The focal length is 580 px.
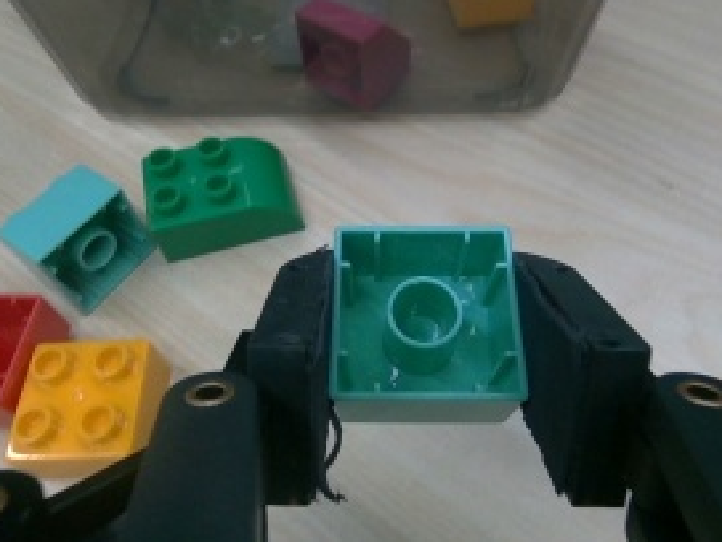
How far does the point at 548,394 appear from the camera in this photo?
0.268ft

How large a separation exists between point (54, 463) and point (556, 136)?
0.643 ft

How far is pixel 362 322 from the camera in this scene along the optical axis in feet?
0.338

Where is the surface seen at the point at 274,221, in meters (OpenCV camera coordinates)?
(-0.028, -0.016, 0.192)

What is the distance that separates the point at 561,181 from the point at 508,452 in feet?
0.334

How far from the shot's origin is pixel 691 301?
7.11 inches

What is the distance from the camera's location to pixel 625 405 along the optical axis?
0.072 metres

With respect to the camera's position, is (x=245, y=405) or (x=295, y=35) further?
(x=295, y=35)

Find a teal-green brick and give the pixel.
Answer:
(423,328)

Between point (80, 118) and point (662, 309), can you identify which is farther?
point (80, 118)

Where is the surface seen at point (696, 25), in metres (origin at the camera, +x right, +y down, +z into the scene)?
(0.152, -0.111, 0.254)

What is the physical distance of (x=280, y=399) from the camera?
73 millimetres

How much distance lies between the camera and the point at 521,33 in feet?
0.620

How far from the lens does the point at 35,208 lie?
169 mm

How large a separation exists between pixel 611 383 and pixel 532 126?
172mm

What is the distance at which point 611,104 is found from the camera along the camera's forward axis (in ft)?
0.748
